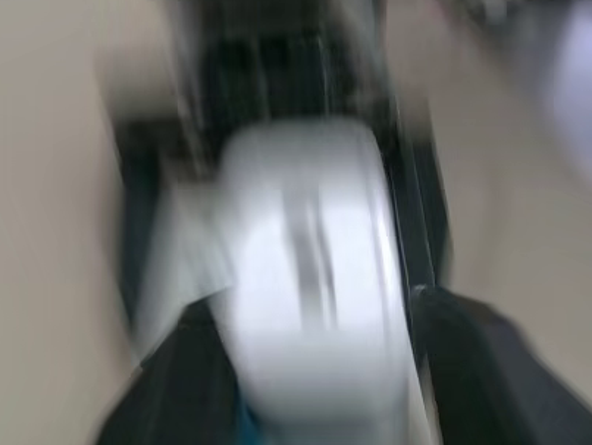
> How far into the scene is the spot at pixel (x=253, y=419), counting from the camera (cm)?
8.9 cm
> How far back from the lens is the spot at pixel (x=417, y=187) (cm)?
14.3 cm
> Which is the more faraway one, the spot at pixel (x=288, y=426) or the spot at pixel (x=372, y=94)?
the spot at pixel (x=372, y=94)
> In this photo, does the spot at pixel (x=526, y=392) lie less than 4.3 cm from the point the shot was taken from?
no
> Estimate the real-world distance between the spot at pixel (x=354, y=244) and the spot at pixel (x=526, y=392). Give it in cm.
3.5 cm
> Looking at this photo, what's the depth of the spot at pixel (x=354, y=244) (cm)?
9.5 cm
